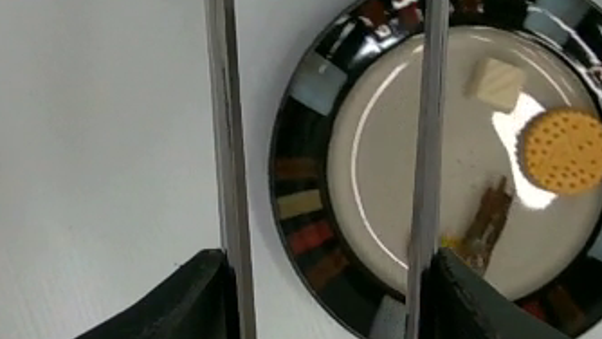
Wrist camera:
how far ahead along the gripper direction is the plate at (570, 255)
Measure in metres. Format: JSON
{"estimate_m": 0.145}
Estimate how far from the lens the cream cube at (498, 83) is. Measure in metres. Format: JSON
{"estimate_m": 0.386}
how far left-right is the cream cube at (498, 83) relative to the hand
Measure in metres. Format: JSON Use signs: + is right.
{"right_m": 0.094}
